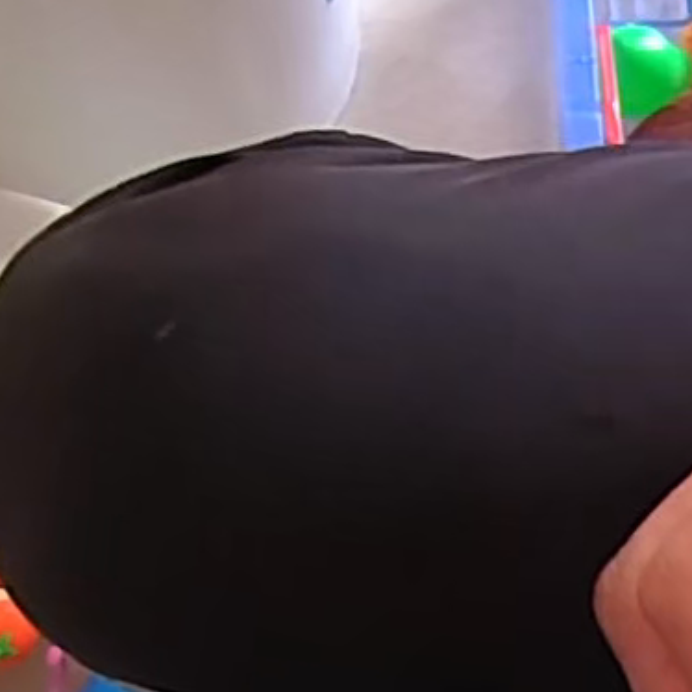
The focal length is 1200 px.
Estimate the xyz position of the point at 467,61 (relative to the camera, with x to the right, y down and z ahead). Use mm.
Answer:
(71, -164, 704)

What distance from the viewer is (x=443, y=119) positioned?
70.3 cm

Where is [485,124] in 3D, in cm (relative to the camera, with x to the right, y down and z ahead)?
(8.2, -12.8, 70.1)

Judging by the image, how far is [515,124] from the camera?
701mm

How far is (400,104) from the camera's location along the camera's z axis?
0.702 meters

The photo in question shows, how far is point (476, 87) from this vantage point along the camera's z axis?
70.1 centimetres

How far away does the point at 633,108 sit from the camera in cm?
62.3

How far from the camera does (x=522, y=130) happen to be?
70.1 centimetres

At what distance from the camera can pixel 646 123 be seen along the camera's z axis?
0.624 meters

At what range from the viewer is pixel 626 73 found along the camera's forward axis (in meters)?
0.617

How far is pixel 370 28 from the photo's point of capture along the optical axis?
2.326ft
